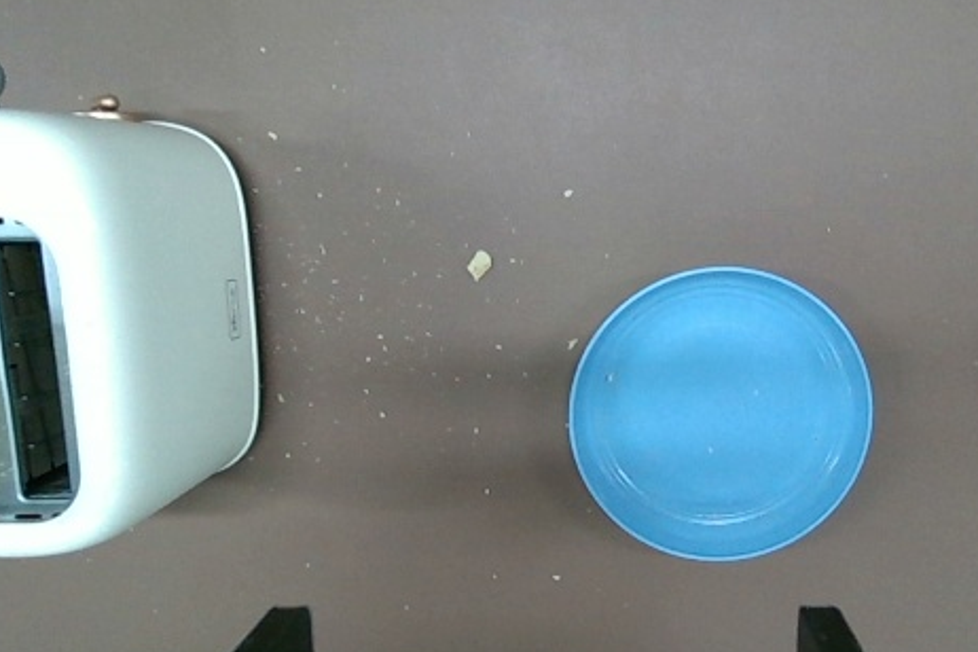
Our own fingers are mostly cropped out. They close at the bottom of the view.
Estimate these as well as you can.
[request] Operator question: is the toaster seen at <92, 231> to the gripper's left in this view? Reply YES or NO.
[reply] YES
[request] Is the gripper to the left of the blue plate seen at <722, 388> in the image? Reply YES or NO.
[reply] YES
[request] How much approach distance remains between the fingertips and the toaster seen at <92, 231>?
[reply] 22.9 centimetres more.
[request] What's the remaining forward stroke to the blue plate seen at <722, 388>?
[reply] 38.7 centimetres more.
